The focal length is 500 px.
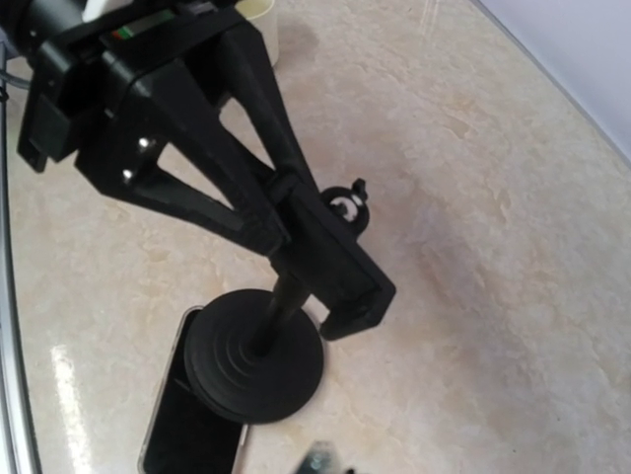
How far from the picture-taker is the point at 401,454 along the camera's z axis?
0.378 m

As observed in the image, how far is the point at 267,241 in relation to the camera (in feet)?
0.621

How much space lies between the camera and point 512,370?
0.420m

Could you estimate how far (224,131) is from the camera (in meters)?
0.174

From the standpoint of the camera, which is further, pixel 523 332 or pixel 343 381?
pixel 523 332

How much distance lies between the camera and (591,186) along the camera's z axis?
546mm

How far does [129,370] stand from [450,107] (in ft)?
1.535

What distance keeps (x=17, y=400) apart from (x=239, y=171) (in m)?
0.338

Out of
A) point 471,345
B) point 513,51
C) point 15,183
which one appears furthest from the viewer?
point 513,51

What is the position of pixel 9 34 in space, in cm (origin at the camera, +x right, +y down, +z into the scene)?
(-11.8, -7.9, 17.1)

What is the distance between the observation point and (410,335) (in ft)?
1.425

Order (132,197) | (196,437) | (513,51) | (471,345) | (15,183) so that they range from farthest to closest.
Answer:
(513,51) > (15,183) > (471,345) > (196,437) > (132,197)

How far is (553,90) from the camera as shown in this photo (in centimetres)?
63.9

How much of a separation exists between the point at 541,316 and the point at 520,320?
0.024 m

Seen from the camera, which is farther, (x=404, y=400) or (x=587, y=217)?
(x=587, y=217)

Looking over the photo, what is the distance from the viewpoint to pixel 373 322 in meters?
0.201

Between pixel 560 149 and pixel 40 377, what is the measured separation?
2.004 ft

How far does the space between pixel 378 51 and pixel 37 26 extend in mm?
551

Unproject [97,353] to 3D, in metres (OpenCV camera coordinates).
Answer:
(-0.183, 0.099, 0.406)

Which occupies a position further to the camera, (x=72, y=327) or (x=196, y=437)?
(x=72, y=327)

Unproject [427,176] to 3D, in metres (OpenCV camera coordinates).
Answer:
(0.126, -0.066, 0.535)

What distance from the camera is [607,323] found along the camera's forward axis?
17.70 inches

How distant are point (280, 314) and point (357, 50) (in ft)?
1.488
